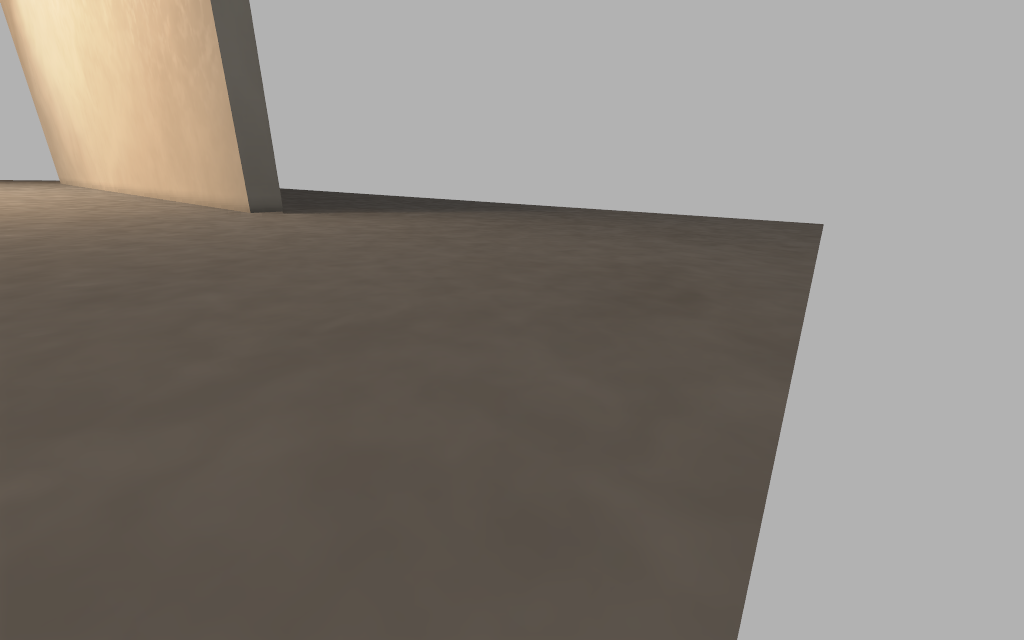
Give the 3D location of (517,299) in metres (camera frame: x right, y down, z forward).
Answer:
(0.005, -0.019, 0.373)

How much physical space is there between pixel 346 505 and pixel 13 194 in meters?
2.629

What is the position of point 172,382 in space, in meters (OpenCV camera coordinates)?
(-0.180, 0.033, 0.212)

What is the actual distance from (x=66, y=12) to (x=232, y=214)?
5.741ft

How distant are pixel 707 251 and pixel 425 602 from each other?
685mm

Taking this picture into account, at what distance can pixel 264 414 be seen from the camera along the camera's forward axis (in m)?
0.185

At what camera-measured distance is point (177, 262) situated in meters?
0.492

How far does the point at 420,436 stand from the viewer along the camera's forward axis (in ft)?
0.565

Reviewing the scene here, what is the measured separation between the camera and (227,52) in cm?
101.3

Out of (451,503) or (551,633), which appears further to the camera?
(451,503)

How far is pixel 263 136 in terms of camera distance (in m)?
1.116

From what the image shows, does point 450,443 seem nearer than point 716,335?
Yes

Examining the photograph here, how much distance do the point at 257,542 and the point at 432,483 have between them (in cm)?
5.5

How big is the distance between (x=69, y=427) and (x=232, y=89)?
3.951 ft

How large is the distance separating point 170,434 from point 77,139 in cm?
333.4

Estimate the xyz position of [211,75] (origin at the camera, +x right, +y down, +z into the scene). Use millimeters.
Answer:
(-800, -651, 1063)

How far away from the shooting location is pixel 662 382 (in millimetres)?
224

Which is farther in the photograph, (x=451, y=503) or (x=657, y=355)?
(x=657, y=355)

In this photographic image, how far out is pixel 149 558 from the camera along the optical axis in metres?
0.115

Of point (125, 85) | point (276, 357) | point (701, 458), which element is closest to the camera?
point (701, 458)

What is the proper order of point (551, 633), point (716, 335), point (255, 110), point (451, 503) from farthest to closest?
point (255, 110)
point (716, 335)
point (451, 503)
point (551, 633)

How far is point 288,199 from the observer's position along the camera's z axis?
1.782 metres

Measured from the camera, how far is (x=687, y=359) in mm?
254
